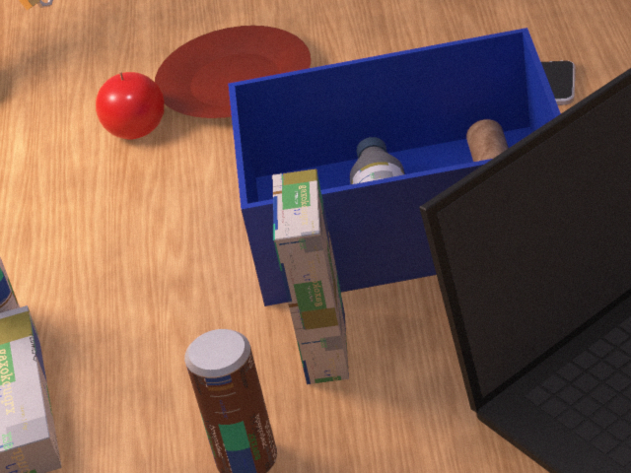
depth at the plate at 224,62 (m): 1.76
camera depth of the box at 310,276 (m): 1.27
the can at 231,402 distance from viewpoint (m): 1.22
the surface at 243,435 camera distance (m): 1.24
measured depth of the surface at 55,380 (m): 1.41
